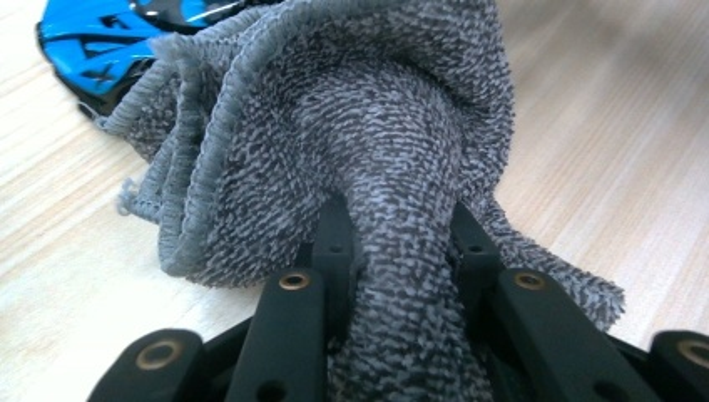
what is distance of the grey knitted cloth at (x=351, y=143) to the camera Estimated at 0.079 meters.
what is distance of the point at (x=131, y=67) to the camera Estimated at 0.105 meters.
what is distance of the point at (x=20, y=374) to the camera Estimated at 0.099 meters.
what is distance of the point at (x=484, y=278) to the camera Estimated at 0.070 meters.
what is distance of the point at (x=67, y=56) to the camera Estimated at 0.111 meters.
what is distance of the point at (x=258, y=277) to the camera Estimated at 0.081 meters.
